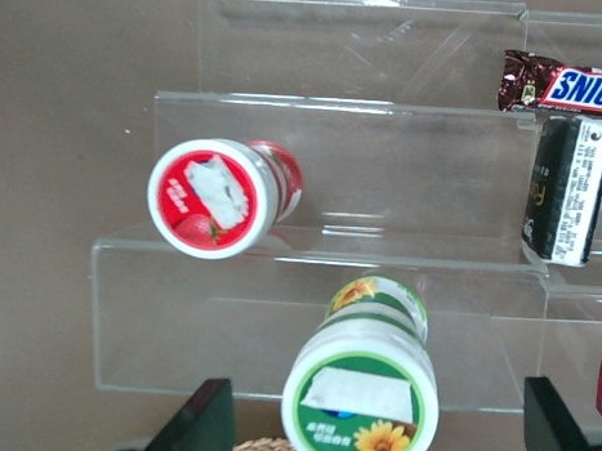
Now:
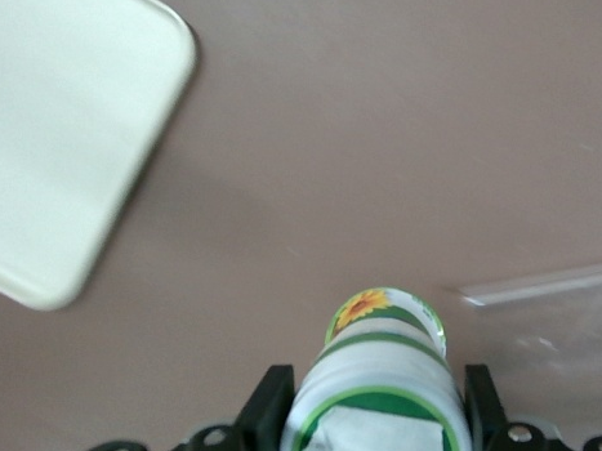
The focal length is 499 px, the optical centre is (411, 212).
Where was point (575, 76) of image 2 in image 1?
out of view
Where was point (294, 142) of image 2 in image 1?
out of view
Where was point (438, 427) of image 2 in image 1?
moved
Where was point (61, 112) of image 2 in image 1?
out of view
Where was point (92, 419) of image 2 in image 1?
out of view
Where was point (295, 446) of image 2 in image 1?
moved
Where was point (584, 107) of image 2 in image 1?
out of view
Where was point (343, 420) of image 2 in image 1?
moved
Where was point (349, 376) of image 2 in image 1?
moved
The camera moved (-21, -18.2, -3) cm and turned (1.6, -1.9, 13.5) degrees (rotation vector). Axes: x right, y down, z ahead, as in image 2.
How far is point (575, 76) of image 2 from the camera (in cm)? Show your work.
Match in image 1: out of view, so can't triangulate
Depth by eye: about 38.9 cm
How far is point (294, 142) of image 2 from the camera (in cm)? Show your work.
Match in image 1: out of view, so can't triangulate
Depth by eye: about 39.5 cm
